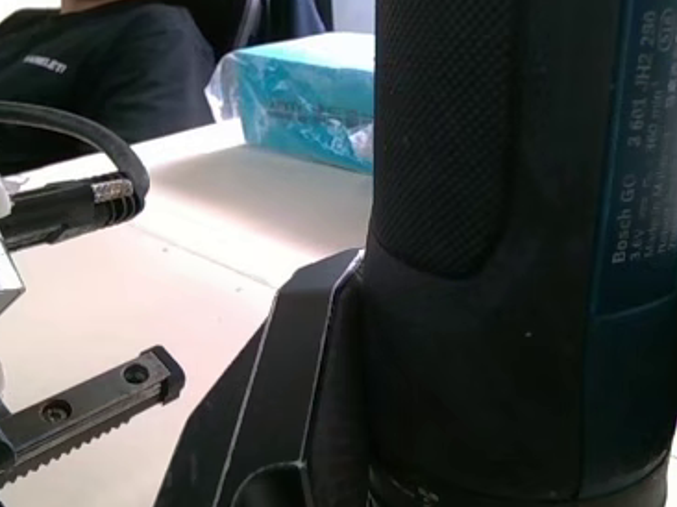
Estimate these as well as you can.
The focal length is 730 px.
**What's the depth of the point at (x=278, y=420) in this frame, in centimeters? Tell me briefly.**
About 6.4 centimeters.

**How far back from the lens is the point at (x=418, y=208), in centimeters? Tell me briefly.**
Looks like 7.0 centimeters.

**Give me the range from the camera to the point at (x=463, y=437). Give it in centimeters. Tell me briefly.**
It's roughly 7.5 centimeters from the lens.

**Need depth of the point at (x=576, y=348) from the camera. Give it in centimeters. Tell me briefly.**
Roughly 6.8 centimeters from the viewpoint.

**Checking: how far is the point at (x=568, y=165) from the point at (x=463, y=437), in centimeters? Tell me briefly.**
It comes to 3.1 centimeters.

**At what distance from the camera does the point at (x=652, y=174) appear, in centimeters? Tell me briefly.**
Depth: 6.3 centimeters.

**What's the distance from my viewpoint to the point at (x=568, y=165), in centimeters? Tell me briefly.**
I'd estimate 6.2 centimeters.

